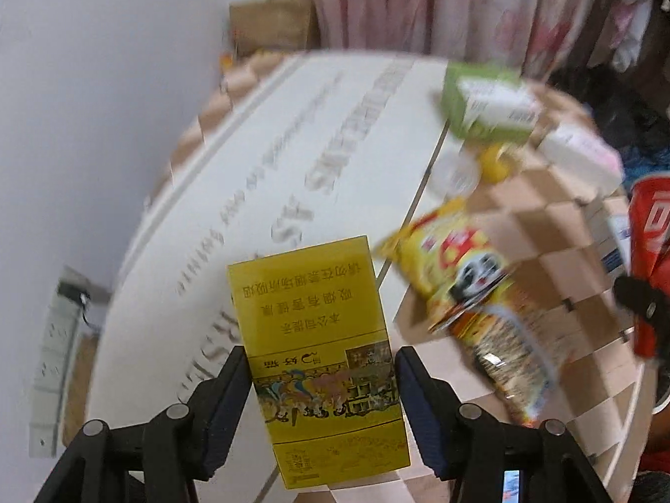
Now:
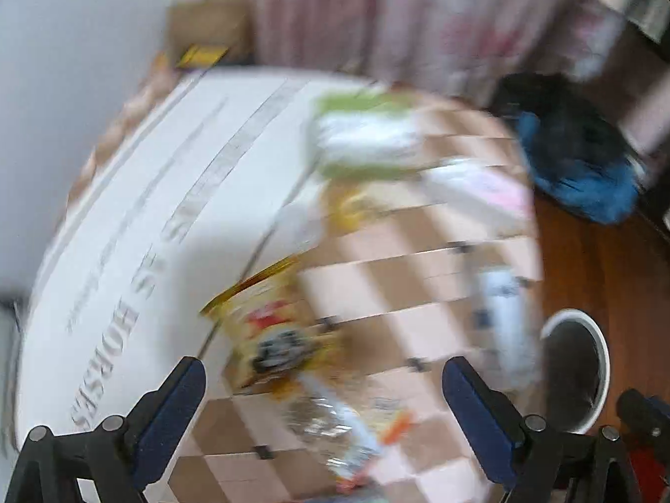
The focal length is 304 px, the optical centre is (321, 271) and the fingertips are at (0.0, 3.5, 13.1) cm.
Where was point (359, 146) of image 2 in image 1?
[496, 107]
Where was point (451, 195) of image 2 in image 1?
[569, 157]
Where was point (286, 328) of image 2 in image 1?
[483, 252]
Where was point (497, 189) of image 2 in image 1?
[601, 152]
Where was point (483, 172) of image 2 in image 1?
[588, 138]
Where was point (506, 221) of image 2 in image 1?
[610, 181]
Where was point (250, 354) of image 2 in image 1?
[449, 282]
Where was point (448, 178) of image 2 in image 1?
[565, 141]
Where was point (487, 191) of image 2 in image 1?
[595, 153]
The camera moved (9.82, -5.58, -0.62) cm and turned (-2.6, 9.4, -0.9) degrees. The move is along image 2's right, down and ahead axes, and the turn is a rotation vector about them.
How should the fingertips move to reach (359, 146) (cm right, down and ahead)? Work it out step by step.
Same point in image 1: (496, 107)
Lens distortion: too large to triangulate
Estimated depth ~ 23.8 cm
Right of the camera ~ 3.2 cm
Down from the camera ~ -10.4 cm
Offset = (right, down, depth) - fingertips = (3.2, -10.4, 23.8) - (0.0, 3.5, 13.1) = (3.2, -13.9, 10.7) cm
Between the fingers? no
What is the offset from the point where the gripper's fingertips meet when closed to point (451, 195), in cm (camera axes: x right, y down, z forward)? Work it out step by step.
Same point in image 1: (569, 157)
Lens distortion: too large to triangulate
Estimated depth ~ 26.1 cm
Right of the camera ~ 12.2 cm
Down from the camera ~ -7.1 cm
Offset = (right, down, depth) - fingertips = (12.2, -7.1, 26.1) - (0.0, 3.5, 13.1) = (12.2, -10.6, 13.0) cm
Between the fingers? no
